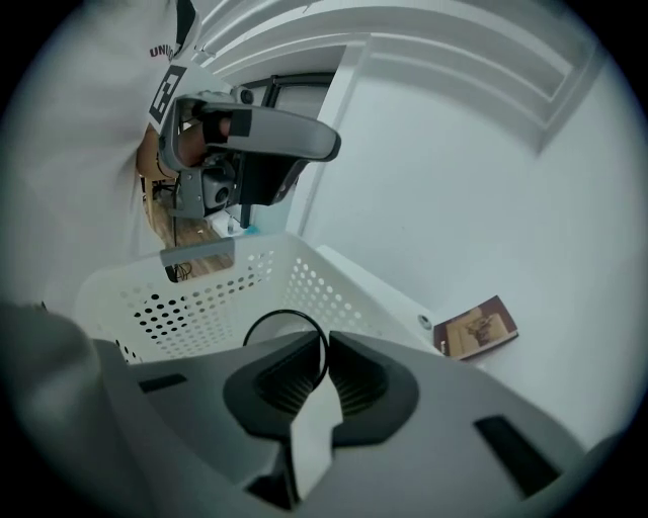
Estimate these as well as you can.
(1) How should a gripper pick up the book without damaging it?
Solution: Grip it gently across its closed covers so that the pages don't bend or fall open.
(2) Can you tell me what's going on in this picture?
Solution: A wide-angle wrist view shows a gripper over a white basket with holes, with a brown book off to the right, another gripper device above and part of a person in white at the left.
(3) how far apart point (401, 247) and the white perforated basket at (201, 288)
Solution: 67.1 centimetres
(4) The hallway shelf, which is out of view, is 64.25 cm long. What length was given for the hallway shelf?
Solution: 64.25 cm
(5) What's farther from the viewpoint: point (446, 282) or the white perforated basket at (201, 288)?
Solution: Point (446, 282)
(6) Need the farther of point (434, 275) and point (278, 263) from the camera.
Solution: Point (434, 275)
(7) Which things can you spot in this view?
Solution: A basket, a book, gripper parts and a person
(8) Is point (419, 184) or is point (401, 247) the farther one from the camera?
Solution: Point (401, 247)
